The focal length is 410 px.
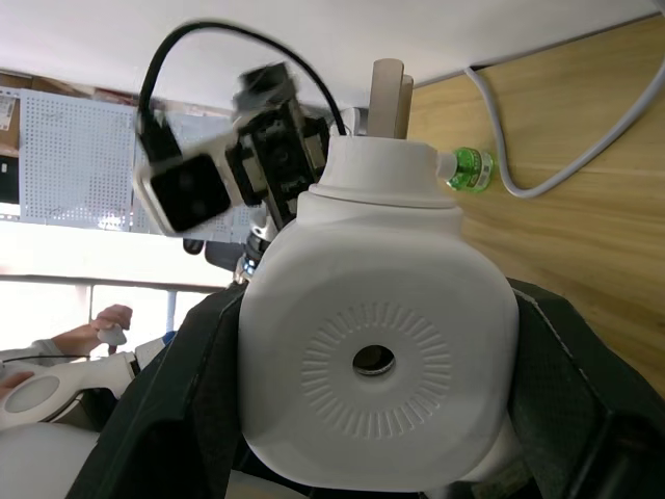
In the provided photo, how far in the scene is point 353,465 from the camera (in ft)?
0.28

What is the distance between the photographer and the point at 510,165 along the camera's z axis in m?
0.39

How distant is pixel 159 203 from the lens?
0.728 feet

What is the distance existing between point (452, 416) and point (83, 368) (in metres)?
0.39

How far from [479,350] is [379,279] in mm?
24

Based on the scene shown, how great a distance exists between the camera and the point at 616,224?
275 mm

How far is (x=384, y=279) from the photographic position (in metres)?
0.07

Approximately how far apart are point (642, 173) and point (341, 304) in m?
0.28

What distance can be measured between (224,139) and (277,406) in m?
0.19

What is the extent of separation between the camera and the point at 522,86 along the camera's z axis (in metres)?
0.38

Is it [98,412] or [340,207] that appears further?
[98,412]

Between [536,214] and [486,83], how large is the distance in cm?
16.7

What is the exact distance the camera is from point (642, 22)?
0.886 feet

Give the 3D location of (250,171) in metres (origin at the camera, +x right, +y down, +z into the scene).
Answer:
(-0.047, -0.044, 0.229)

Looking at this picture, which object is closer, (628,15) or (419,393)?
(419,393)

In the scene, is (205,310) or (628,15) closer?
(205,310)

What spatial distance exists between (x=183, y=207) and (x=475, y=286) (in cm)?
19.0

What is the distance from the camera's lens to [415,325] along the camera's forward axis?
7.8 cm

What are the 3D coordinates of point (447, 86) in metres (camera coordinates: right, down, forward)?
(0.142, -0.201, 0.499)

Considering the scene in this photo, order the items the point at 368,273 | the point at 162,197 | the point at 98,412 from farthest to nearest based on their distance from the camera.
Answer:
the point at 98,412
the point at 162,197
the point at 368,273

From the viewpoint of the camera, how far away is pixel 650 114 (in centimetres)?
25.8

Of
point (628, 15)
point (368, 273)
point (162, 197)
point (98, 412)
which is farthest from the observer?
point (98, 412)

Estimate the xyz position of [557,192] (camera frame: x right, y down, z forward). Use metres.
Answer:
(0.182, -0.046, 0.327)
